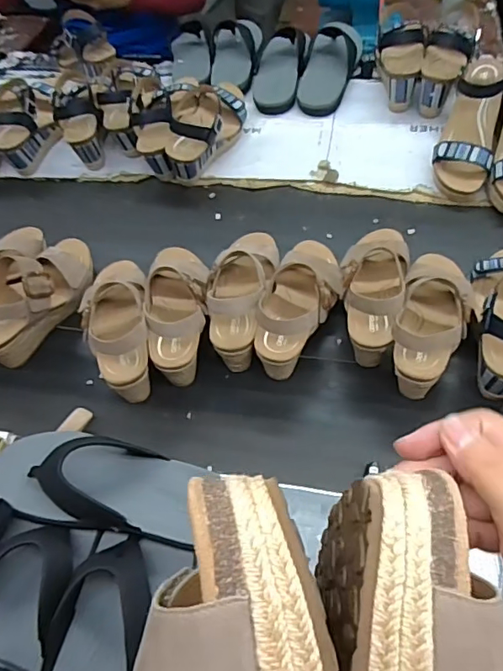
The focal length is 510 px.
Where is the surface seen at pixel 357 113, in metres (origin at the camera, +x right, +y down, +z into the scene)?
(0.202, -0.424, 0.982)

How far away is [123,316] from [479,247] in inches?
21.88

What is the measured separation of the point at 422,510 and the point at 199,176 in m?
0.843

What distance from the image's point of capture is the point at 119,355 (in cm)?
63.6

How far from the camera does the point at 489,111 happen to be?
85.9 cm

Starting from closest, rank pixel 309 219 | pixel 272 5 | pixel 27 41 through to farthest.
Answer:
1. pixel 309 219
2. pixel 27 41
3. pixel 272 5

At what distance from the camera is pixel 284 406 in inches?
26.68

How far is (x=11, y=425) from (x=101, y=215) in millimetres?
402

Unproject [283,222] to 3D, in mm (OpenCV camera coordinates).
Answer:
(55, -192, 871)

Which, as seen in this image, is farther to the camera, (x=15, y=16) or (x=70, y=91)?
(x=15, y=16)

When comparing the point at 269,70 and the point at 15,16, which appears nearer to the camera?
the point at 269,70

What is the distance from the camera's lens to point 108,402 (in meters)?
0.687

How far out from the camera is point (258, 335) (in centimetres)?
64.1

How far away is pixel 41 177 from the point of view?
0.988 metres

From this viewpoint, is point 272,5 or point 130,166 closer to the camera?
point 130,166

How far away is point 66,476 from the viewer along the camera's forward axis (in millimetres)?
515

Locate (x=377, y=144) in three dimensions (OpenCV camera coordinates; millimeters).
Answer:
(233, -355, 952)

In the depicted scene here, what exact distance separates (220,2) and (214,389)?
66.87 inches

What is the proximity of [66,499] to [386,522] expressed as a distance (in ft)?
1.382

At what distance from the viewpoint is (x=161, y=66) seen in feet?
3.662

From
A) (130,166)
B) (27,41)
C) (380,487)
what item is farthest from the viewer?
(27,41)

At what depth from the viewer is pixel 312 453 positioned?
2.084 ft

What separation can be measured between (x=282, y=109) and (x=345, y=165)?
7.34 inches
